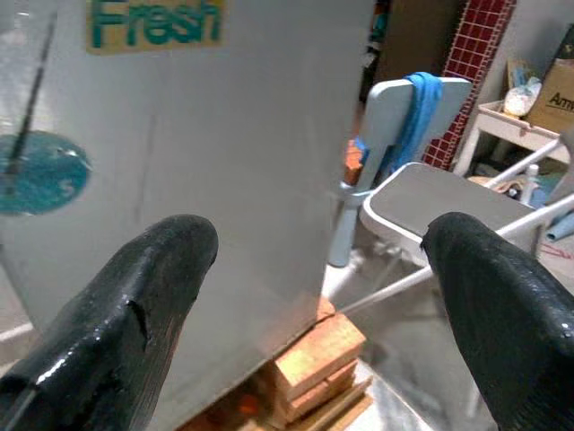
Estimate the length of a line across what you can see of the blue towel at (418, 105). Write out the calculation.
True size ≈ 24.6 cm
Edges: (404, 164), (427, 72)
Size in pixels = sqrt((427 - 404)^2 + (164 - 72)^2) = 95 px
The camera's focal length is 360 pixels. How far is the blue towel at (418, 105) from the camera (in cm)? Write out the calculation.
Depth = focal length * true size / size in pixels = 360 * 24.6 / 95 = 93.2 cm
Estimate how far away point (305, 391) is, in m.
0.714
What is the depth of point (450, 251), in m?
0.089
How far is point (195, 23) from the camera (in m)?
0.300
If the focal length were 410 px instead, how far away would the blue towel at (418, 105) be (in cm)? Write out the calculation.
Depth = focal length * true size / size in pixels = 410 * 24.6 / 95 = 106.2 cm
